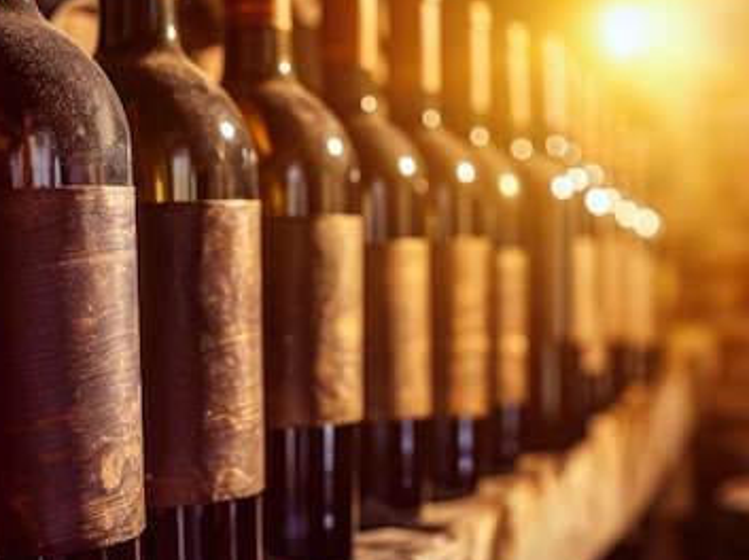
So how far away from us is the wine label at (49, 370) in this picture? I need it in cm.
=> The wine label at (49, 370) sits about 61.5 cm away.
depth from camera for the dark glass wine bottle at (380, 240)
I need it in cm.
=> About 94.6 cm.
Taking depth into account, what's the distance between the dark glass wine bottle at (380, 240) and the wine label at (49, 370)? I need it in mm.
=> Roughly 354 mm in a straight line.
